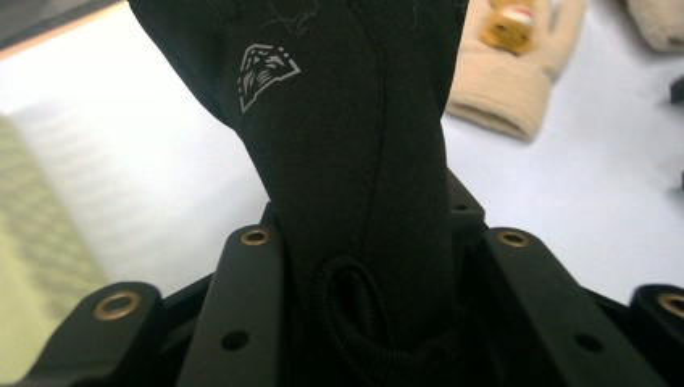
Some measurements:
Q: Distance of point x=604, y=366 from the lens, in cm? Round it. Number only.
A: 5
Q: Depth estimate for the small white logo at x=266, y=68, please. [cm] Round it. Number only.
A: 8
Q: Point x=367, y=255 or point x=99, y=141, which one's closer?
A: point x=367, y=255
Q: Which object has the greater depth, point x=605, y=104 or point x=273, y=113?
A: point x=605, y=104
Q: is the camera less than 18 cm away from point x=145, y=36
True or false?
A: false
